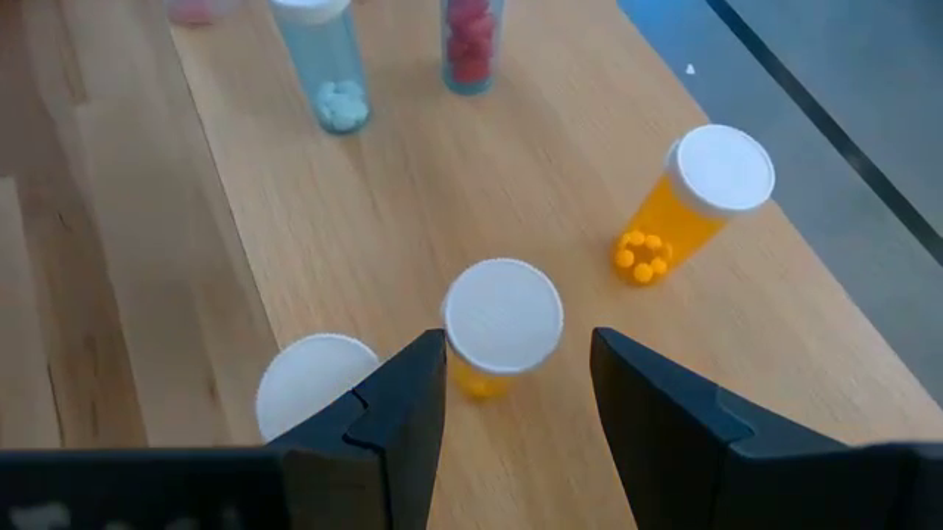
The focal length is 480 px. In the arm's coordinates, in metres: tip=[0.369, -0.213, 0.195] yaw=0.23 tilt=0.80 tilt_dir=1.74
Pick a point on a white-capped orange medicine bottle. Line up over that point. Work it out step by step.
White-capped orange medicine bottle: at (501, 327)
Spot straight below the gripper: (527, 346)
Offset right in the image ≈ -0.007 m
Offset up in the image ≈ 0.002 m
Image right, in the arm's axes = (cos(yaw), sin(yaw)) = (cos(0.23), sin(0.23)) = (0.974, 0.228)
Image up, in the arm's axes = (-sin(yaw), cos(yaw)) = (-0.228, 0.974)
Move = offset right × image right + offset up × image up = -0.007 × (0.974, 0.228) + 0.002 × (-0.228, 0.974) = (-0.007, 0.000) m
New position = tip + move = (0.369, -0.213) + (-0.007, 0.000) = (0.362, -0.213) m
Length of the move = √((-0.007)² + 0.000²) = 0.007 m
Already lined up (within 0.02 m)? 0.007 < 0.02, so yes
